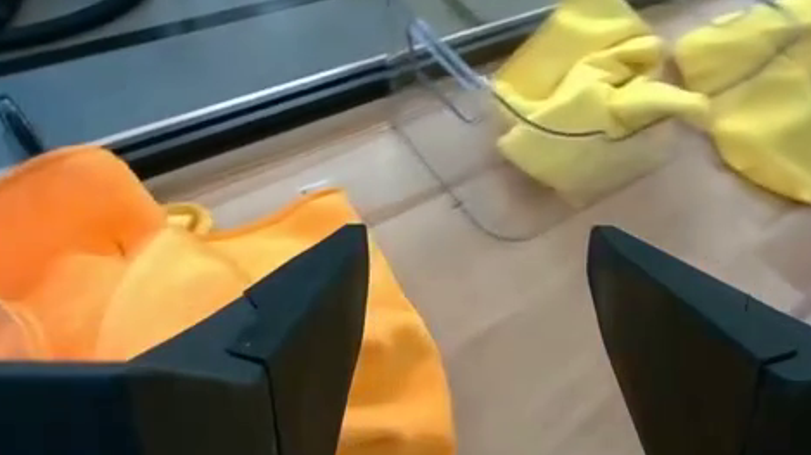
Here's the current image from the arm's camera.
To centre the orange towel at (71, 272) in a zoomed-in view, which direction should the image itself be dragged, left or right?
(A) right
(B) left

A

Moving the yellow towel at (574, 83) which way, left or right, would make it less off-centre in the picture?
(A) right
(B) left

B

